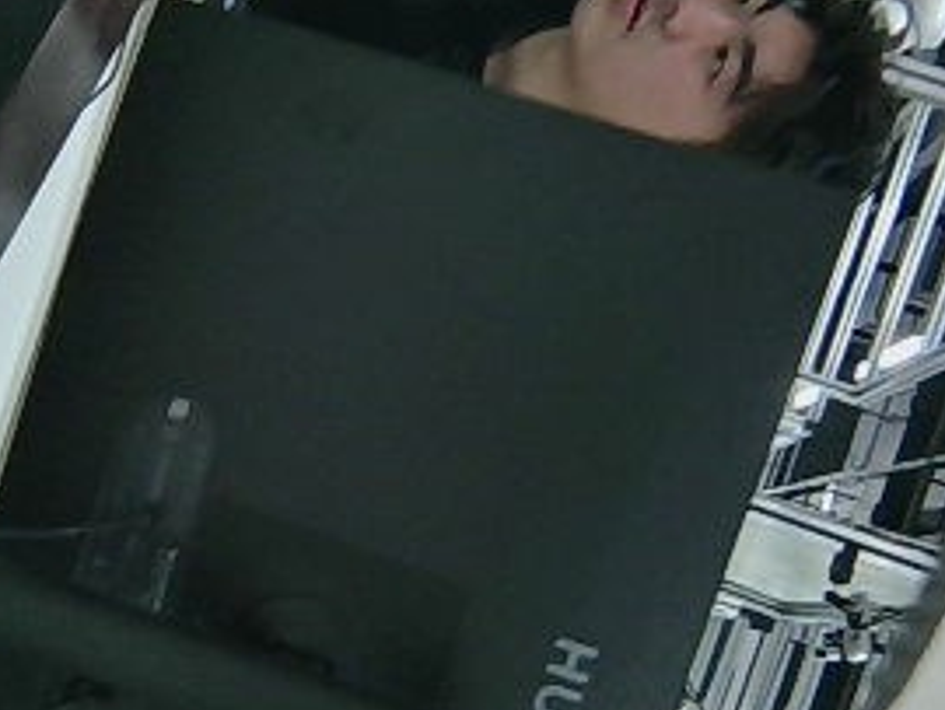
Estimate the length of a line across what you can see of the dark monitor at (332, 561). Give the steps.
True span ~ 31.2 cm
Opposite edges: (9, 462), (688, 670)
Apparent span = sqrt((688 - 9)**2 + (670 - 462)**2) = 710 px
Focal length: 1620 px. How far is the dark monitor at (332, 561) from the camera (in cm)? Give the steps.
Depth = focal length * true span / apparent span = 1620 * 31.2 / 710 = 71.2 cm
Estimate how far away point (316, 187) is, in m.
0.707
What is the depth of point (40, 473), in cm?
73.4
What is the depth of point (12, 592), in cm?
64.1
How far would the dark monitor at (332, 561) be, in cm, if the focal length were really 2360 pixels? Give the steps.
Depth = focal length * true span / apparent span = 2360 * 31.2 / 710 = 103.7 cm
